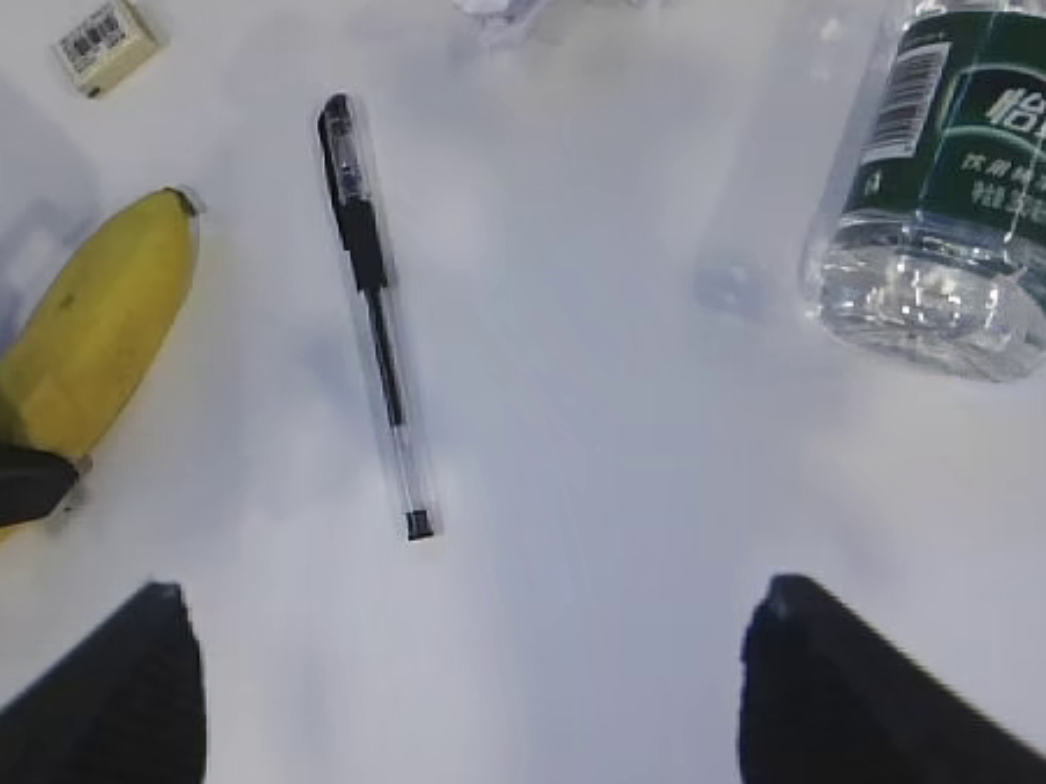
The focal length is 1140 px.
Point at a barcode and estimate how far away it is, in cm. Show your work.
Position in the image: (103, 38)
Edges: (68, 59), (119, 18)
Span in pixels = √((119 - 68)² + (59 - 18)²) = 65 px
Physical span ≈ 2.4 cm
Distance = focal length · physical span / span in pixels = 1140 · 2.4 / 65 = 42.1 cm
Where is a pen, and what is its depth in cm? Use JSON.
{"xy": [374, 314], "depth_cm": 37.4}
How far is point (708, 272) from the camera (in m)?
0.35
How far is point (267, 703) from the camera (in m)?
0.37
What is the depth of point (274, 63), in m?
0.40
